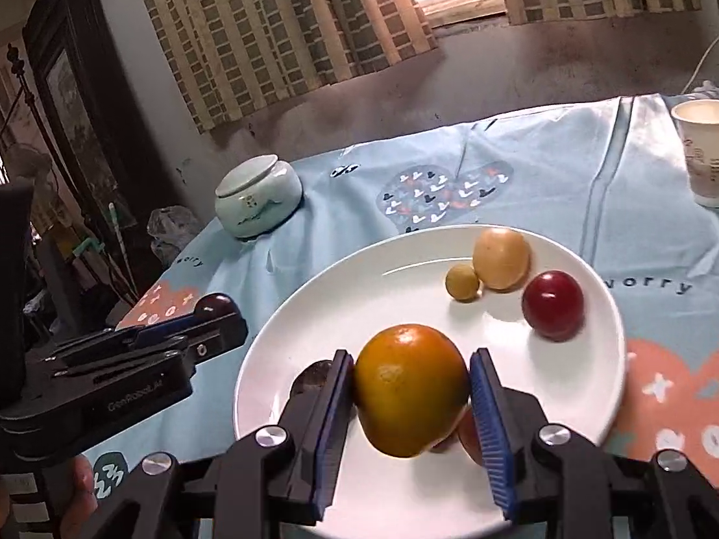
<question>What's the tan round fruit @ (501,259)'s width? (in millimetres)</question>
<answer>Just about 42 millimetres.</answer>
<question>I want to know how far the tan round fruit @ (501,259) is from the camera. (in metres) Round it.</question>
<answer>Maybe 0.28 metres.</answer>
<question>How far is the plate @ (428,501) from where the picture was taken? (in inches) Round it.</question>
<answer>That's 7 inches.</answer>
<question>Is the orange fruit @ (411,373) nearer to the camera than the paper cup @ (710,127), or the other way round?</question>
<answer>The orange fruit is closest.</answer>
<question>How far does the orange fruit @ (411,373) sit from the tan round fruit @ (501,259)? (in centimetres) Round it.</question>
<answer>Around 18 centimetres, point to point.</answer>
